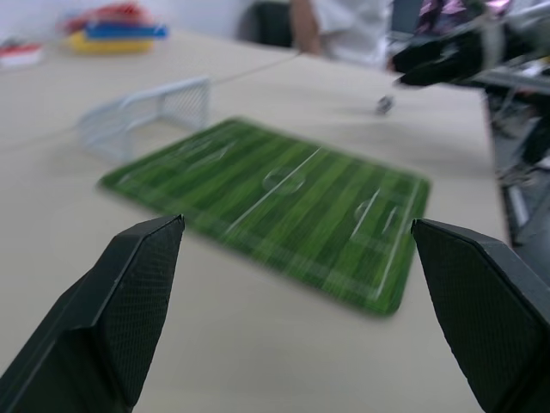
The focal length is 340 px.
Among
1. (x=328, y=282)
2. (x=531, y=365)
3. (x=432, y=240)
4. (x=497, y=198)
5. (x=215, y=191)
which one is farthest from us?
(x=497, y=198)

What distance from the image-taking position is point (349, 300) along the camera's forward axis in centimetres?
19.1

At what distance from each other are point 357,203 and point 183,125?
0.691 feet

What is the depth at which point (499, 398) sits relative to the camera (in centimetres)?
6.4

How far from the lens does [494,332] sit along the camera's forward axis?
65 millimetres

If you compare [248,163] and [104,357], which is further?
[248,163]

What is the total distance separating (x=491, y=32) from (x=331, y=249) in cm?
31.2

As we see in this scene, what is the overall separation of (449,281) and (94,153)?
306 mm

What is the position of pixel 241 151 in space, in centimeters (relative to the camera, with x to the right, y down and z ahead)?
(-3.3, -5.4, 33.1)

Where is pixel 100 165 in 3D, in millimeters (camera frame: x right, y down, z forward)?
(-147, -35, 285)

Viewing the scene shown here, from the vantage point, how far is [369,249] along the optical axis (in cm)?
23.0

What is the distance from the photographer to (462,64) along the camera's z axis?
370 mm

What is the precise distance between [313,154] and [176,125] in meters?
0.15

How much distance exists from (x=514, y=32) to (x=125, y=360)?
0.45m

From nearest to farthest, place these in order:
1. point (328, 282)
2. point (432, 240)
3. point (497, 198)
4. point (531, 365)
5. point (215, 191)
1. point (531, 365)
2. point (432, 240)
3. point (328, 282)
4. point (215, 191)
5. point (497, 198)

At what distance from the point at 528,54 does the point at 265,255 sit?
0.37m

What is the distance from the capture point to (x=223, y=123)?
1.275 ft

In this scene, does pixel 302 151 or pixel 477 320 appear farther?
pixel 302 151

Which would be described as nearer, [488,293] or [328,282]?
[488,293]

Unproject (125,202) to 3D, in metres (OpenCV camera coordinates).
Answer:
(-0.108, -0.003, 0.245)

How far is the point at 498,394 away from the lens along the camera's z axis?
0.06 metres

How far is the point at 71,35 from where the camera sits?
1.894ft

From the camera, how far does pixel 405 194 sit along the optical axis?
29.8 centimetres
